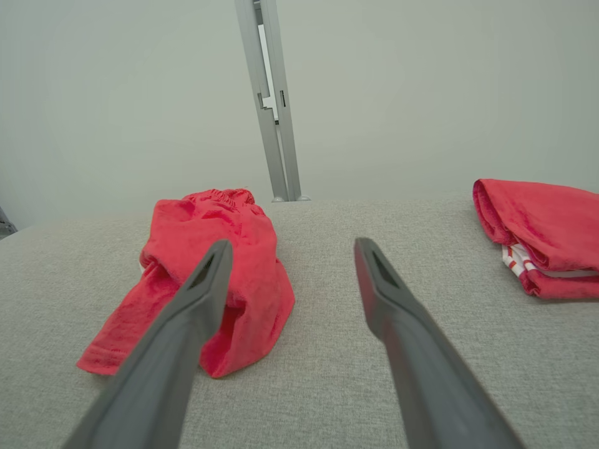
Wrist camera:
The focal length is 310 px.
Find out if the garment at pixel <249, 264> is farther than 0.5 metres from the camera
Nope
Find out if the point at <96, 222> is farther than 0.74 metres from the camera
Nope
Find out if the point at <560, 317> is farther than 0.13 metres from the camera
Yep
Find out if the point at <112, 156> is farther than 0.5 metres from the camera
Yep
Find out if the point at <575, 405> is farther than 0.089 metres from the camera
Yep
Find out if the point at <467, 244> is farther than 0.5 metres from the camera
Nope
